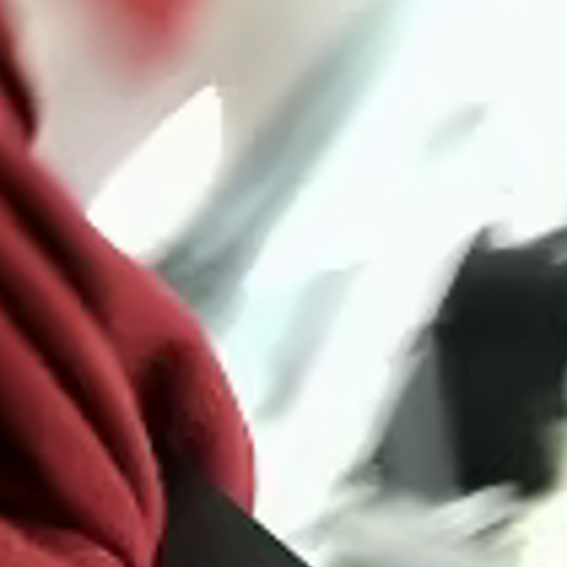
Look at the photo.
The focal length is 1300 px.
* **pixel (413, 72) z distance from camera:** 72.0 cm
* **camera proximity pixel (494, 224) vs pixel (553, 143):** pixel (494, 224)
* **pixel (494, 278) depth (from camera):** 70.1 cm
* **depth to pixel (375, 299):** 67.6 cm
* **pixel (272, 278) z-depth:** 57.0 cm
